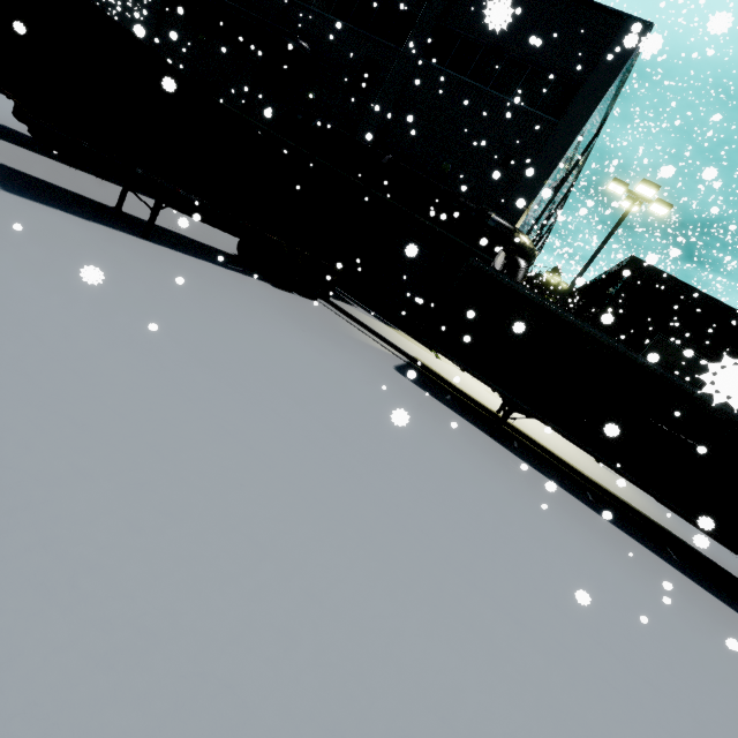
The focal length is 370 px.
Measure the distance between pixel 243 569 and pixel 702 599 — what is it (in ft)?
36.5

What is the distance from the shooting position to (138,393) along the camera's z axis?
402 centimetres

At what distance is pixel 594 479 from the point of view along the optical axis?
40.4ft

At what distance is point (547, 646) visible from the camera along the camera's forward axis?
4.08m

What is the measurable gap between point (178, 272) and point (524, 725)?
30.0ft

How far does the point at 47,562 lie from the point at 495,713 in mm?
3485

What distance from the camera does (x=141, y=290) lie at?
6.37m

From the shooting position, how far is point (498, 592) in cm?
446

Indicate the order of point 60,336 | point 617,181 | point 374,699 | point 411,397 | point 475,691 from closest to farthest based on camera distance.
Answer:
1. point 374,699
2. point 475,691
3. point 60,336
4. point 411,397
5. point 617,181

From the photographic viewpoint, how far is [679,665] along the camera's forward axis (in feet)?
17.5

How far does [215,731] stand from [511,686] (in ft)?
8.79

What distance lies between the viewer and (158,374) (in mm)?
4543

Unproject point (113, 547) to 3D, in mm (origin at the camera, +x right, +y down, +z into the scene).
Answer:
(-1740, 1214, 2514)

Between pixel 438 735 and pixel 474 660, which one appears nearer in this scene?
pixel 438 735

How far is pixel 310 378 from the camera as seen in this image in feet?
23.2

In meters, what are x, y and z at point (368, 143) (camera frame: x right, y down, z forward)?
(-0.03, -10.96, 17.94)

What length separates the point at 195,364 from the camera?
518 centimetres

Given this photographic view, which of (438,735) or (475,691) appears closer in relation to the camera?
(438,735)

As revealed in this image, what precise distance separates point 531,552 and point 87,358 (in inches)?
262

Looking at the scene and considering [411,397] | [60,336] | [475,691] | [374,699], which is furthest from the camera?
[411,397]

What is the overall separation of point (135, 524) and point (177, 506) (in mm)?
349

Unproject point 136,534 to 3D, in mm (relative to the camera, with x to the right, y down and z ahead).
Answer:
(-1687, 1202, 2680)

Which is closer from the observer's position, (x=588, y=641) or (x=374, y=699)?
(x=374, y=699)
